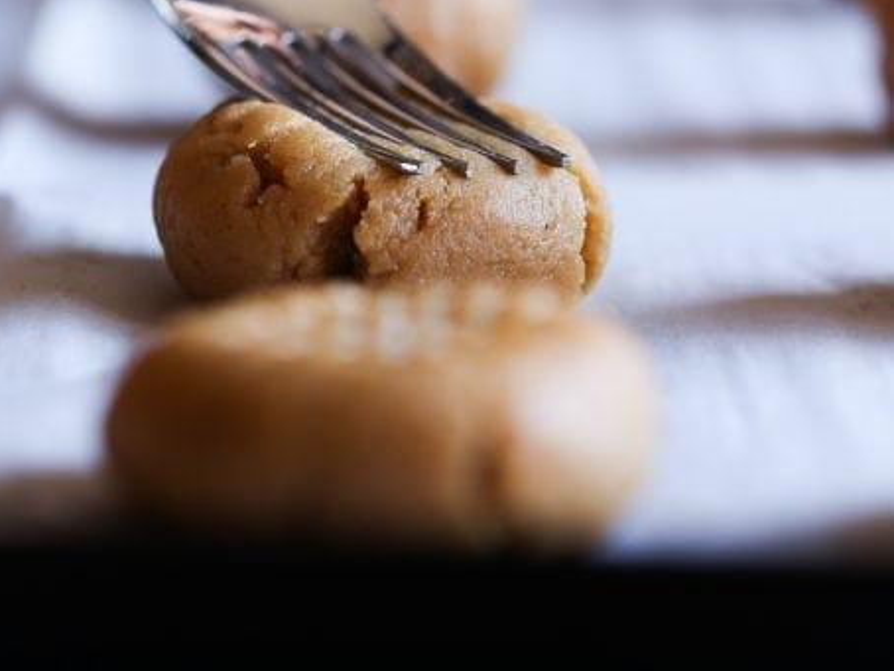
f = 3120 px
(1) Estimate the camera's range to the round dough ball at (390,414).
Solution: Roughly 26.3 cm.
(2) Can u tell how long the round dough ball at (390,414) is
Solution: I'd guess 4.6 cm.
